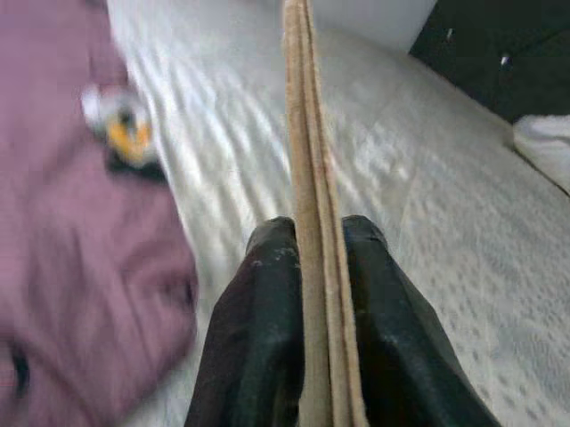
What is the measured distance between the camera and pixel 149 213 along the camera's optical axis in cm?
27.0

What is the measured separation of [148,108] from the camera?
43.4 cm

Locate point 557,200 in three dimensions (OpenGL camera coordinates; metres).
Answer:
(0.553, 0.027, -0.734)

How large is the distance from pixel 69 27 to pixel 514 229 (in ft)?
2.237

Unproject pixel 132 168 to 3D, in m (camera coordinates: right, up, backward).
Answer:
(-0.129, 0.038, -0.305)

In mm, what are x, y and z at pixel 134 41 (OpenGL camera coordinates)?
(-243, 278, -582)

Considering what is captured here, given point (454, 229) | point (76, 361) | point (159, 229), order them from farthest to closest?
point (454, 229) → point (159, 229) → point (76, 361)

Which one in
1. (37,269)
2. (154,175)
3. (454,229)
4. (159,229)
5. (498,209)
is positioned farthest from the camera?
(498,209)

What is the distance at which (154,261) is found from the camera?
0.234m

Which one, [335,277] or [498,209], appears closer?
[335,277]

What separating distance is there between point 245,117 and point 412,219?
26.2 centimetres

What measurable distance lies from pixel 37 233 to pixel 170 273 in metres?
0.081

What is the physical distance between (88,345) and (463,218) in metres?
0.478

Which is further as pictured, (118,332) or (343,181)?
(343,181)

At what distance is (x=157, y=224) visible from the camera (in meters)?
0.265

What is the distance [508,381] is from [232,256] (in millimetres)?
247

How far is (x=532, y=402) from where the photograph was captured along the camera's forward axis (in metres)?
0.285

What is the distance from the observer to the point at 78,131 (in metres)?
0.305

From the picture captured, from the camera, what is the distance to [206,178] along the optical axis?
368mm

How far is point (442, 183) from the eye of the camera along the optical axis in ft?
1.889

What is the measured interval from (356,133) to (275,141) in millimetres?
189

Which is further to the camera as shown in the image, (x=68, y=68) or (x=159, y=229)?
(x=68, y=68)

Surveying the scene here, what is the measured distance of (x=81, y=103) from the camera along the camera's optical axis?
33.7 centimetres
